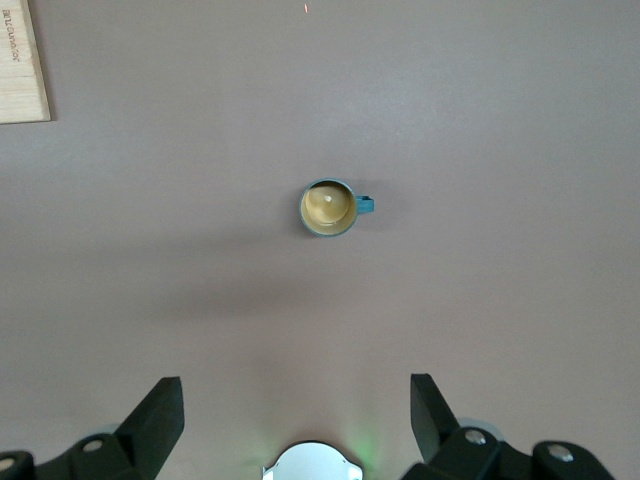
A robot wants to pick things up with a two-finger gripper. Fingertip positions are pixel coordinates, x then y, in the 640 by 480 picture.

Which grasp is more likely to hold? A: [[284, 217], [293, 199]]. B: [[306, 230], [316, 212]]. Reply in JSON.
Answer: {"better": "B", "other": "misses"}

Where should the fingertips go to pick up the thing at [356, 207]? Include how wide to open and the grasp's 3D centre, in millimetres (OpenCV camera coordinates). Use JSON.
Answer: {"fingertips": [[337, 209], [378, 207]], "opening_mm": 67, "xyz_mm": [57, -54, 621]}

